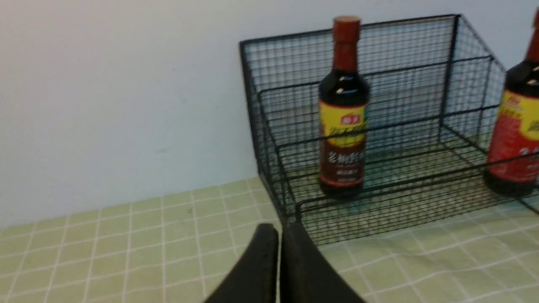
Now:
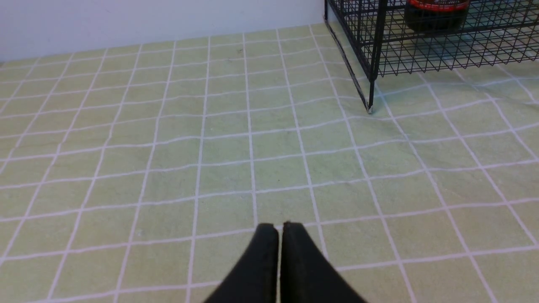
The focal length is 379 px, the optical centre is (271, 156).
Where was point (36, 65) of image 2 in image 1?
[0, 239]
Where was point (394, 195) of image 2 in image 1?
out of view
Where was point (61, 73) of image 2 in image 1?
[26, 247]
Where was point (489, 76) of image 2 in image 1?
[390, 228]
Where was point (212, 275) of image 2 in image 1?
out of view
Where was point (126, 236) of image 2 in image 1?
out of view
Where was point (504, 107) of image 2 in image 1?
[401, 261]
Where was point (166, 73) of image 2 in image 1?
[126, 240]
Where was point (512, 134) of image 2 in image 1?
[409, 287]
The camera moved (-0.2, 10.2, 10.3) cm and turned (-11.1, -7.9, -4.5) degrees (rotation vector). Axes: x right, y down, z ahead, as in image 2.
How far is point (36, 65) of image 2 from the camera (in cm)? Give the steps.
Match in image 1: (0, 239)
Lens distortion: small
Corrected for the turn = (0, 239) rotated by (11.1, 7.9, 4.5) degrees = (74, 143)
Disparity in y = 143 - 65 = 78 px
Pixels from centre = 143 - 156 = -13 px
Depth = (focal length * move down - pixels from centre * move ahead) / disparity = (379 * 10.2 - (-13) * 10.3) / 78 = (3865.8 - (-133.9)) / 78 = 3999.7 / 78 = 51.3 cm
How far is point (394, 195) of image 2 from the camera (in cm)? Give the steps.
Match in image 1: out of view, so can't triangulate
Depth by eye ~ 30.1 cm
